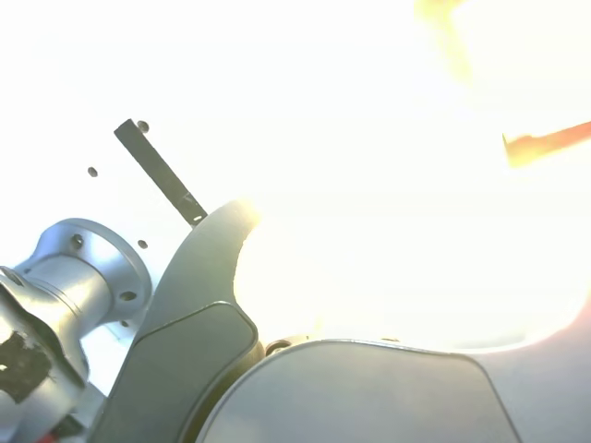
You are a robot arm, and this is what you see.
**Along the viewing direction, how far away is the point at column 80, row 173, in cm? Number only.**
27.3

**How far away does the strip at column 156, row 172 sit from the point where this was shot, in cm? Number only.**
25.6

**the camera and the point at column 566, row 193 less than 10cm apart?**
no

**What's the depth to the point at column 44, row 71, in cm? Number only.**
23.8

